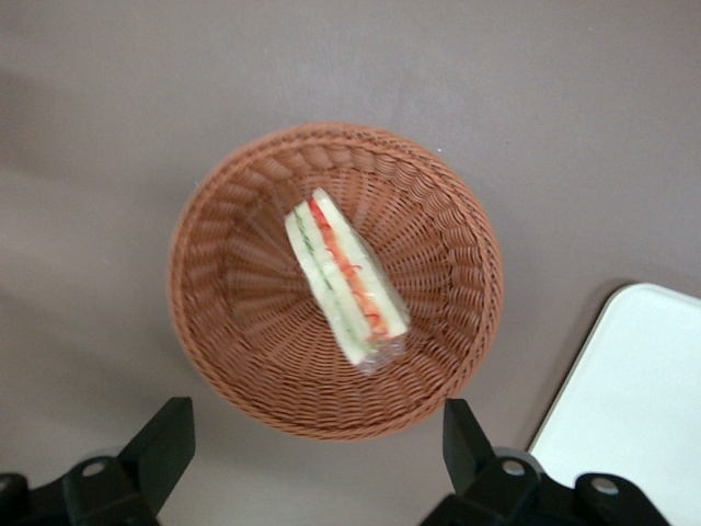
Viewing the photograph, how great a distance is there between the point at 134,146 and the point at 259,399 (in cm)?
26.7

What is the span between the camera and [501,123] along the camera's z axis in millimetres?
383

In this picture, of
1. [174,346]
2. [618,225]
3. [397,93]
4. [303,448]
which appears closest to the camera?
[397,93]

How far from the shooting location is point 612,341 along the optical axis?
1.428ft

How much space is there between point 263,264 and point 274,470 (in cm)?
25.1

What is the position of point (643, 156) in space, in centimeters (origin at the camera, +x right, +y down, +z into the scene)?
(26.7, -10.4, 38.8)

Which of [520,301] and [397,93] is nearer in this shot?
[397,93]

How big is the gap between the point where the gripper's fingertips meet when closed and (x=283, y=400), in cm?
27.7

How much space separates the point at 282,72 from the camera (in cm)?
37.4

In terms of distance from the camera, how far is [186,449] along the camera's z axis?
0.142 meters

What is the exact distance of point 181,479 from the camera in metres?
0.496

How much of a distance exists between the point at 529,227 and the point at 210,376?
33.5 cm

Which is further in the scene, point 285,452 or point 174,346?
point 285,452

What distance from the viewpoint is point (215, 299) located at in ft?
1.346

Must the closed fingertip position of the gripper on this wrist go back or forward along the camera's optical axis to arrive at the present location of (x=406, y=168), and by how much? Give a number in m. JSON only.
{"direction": "forward", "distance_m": 0.185}

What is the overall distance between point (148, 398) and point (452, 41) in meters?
0.473

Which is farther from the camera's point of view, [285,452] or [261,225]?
[285,452]

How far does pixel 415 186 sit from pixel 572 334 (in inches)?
9.11

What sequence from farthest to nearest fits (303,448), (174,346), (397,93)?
(303,448)
(174,346)
(397,93)

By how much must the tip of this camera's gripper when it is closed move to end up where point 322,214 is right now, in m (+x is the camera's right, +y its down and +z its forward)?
(-0.014, -0.098, 0.192)

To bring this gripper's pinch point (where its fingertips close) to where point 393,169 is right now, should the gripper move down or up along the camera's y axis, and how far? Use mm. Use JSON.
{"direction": "up", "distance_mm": 137}

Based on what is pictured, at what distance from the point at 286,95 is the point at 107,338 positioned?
311mm

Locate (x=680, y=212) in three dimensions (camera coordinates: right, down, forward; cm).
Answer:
(31.1, -5.4, 40.1)

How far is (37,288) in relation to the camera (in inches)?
17.06

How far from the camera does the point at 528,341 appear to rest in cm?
44.0

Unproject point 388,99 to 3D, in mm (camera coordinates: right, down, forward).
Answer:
(31, -151, 379)

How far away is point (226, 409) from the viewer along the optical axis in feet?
1.538
